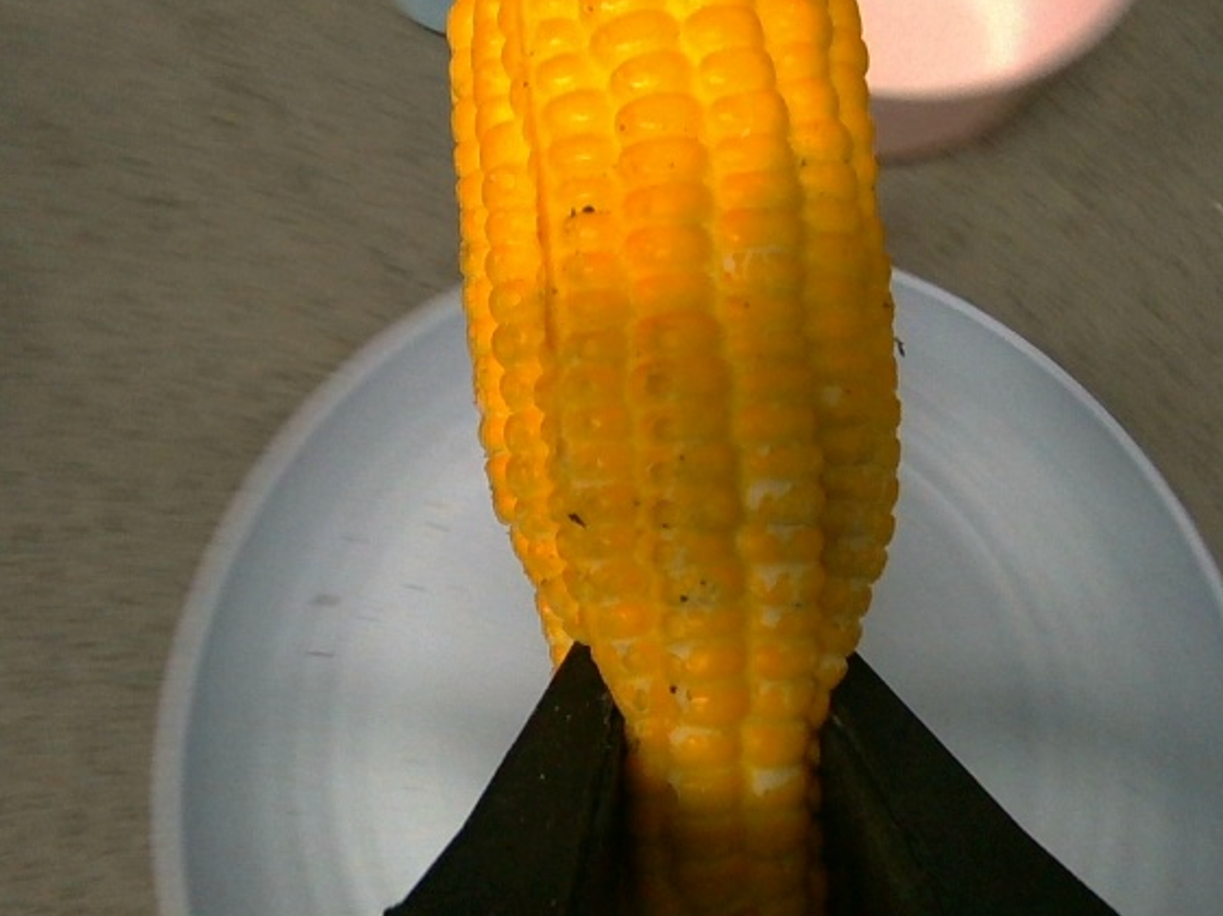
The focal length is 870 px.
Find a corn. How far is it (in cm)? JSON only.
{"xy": [676, 264], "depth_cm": 7.9}
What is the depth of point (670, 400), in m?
0.078
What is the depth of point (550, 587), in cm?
9.0
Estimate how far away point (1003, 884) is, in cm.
6.2
